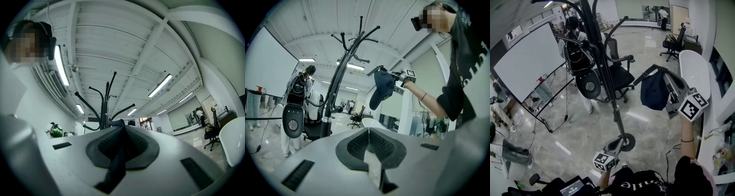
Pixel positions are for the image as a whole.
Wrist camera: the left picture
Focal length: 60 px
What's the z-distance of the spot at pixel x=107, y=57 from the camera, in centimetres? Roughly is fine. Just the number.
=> 135
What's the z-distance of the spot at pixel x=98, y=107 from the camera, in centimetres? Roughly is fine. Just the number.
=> 366
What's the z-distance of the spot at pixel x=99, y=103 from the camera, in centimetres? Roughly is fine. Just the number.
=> 328
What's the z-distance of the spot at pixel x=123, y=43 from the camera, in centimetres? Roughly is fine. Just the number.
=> 109
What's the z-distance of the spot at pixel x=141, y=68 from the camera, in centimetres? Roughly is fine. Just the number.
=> 170
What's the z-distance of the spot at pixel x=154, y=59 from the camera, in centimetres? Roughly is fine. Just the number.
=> 145
